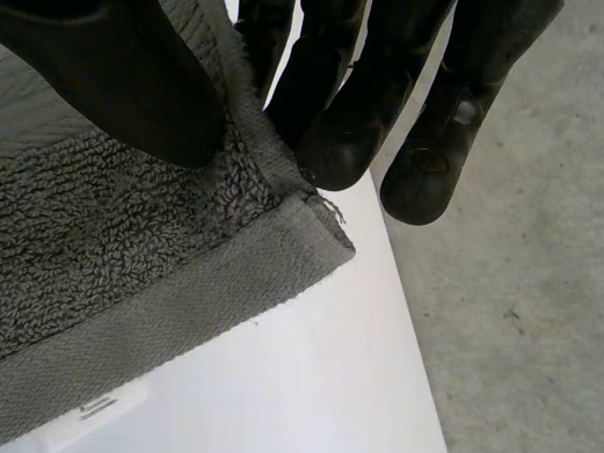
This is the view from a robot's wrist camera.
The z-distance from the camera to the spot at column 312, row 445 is 342 mm.
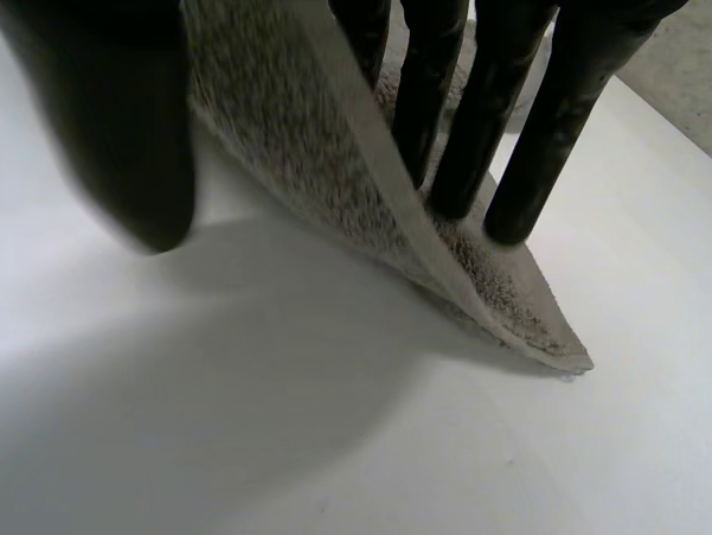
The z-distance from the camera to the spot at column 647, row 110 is 521 mm.
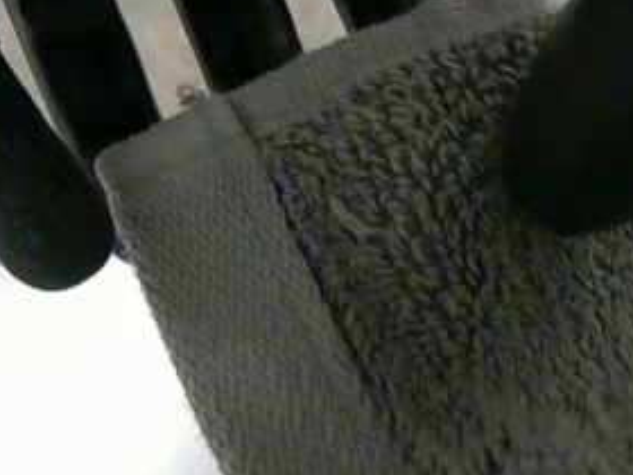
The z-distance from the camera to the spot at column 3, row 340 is 442 mm.
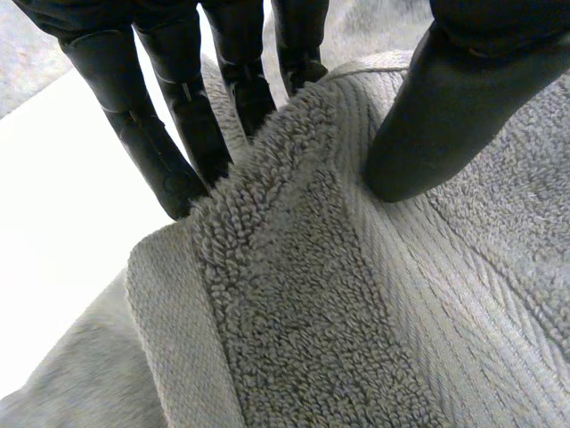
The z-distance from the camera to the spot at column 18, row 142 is 442 mm.
